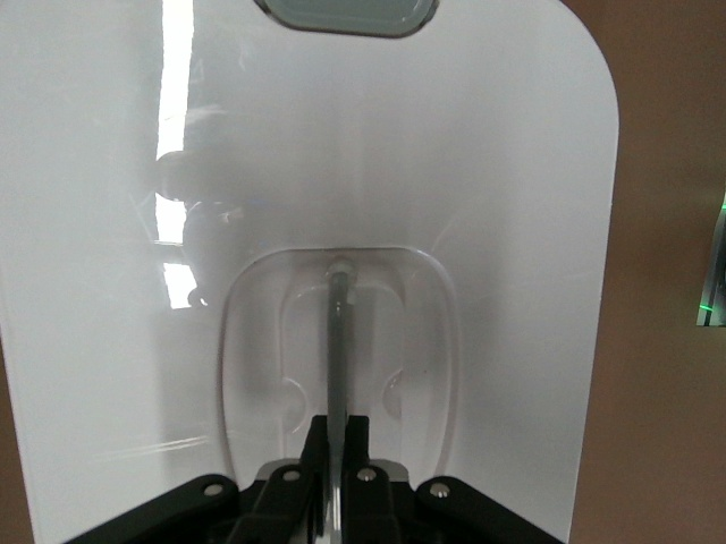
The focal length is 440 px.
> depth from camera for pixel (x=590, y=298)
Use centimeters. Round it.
20 cm
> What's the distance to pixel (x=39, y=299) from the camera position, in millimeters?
169 mm
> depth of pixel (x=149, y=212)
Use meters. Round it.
0.17 m
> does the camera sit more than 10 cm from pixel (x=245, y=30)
yep
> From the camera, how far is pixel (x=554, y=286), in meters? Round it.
0.20 m
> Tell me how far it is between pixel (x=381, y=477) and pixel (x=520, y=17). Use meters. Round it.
0.17 m
